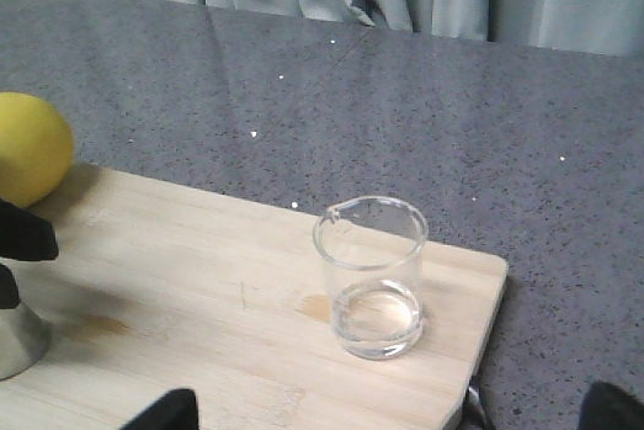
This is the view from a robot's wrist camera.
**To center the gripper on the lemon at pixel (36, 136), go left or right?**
left

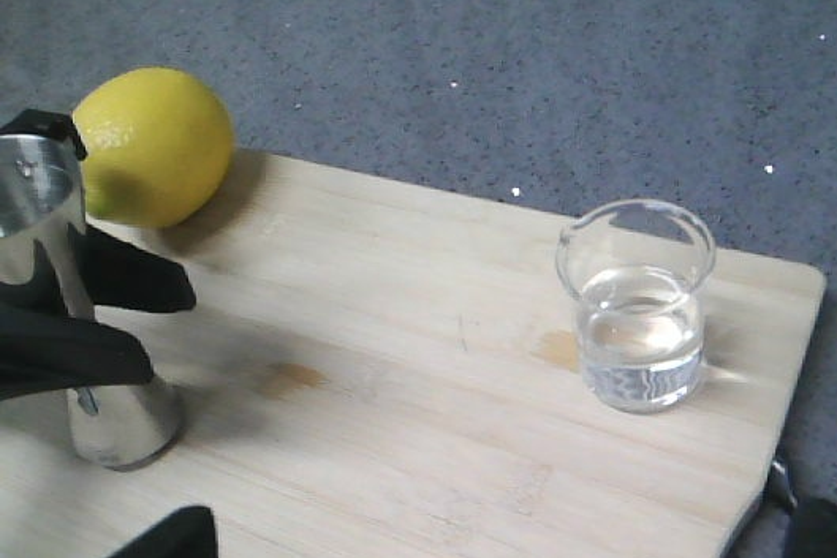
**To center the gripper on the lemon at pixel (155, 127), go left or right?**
left

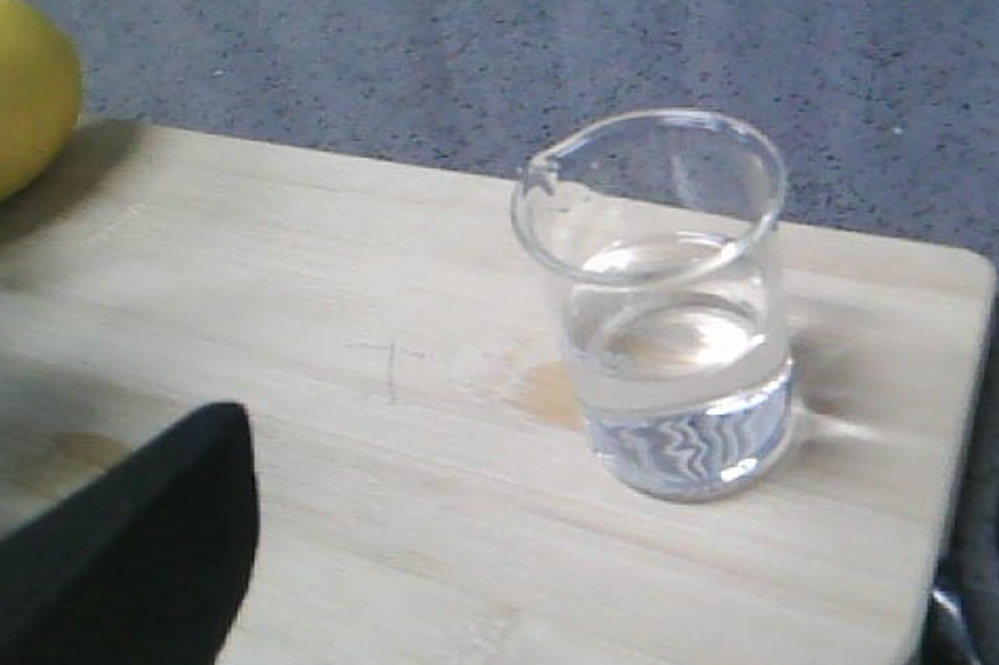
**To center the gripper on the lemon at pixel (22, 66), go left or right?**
left

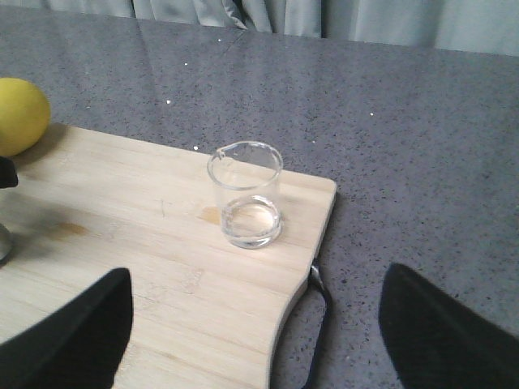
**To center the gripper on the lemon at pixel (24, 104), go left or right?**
left

